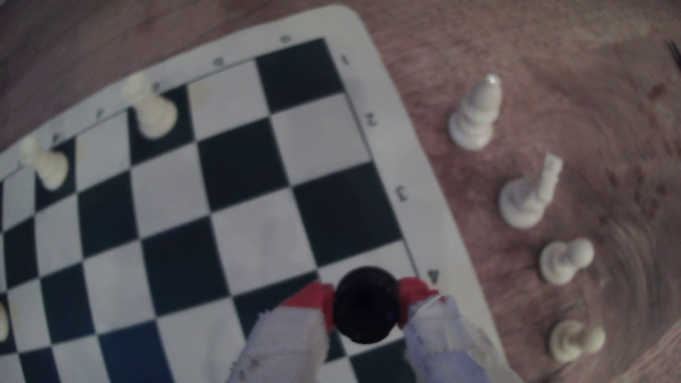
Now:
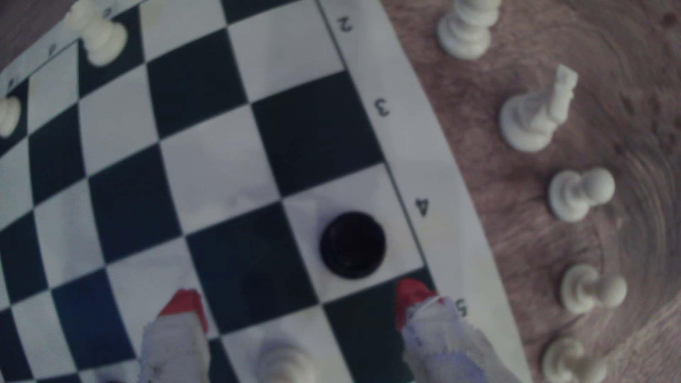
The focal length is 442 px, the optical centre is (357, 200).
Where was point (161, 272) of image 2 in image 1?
[210, 325]
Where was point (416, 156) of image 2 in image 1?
[429, 235]
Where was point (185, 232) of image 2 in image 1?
[233, 293]
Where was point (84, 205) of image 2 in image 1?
[136, 263]
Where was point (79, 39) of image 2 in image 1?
[129, 109]
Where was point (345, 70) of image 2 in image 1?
[371, 161]
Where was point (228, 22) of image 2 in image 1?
[270, 112]
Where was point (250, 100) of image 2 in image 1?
[291, 184]
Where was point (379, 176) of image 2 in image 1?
[398, 251]
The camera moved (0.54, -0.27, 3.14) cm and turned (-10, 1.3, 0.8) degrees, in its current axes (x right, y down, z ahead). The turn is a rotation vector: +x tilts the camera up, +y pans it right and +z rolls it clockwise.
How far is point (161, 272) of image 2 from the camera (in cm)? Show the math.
Same point in image 1: (210, 325)
Lens distortion: too large to triangulate
Depth by eye ~ 13.9 cm
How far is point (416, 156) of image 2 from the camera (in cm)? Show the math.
Same point in image 1: (429, 235)
Lens distortion: small
With the camera's turn undone = (429, 235) rotated by (10, -1.3, -0.8) degrees = (419, 157)
Parallax in x = 419 - 416 = 3 px, too small to triangulate
Depth by eye ~ 14.8 cm
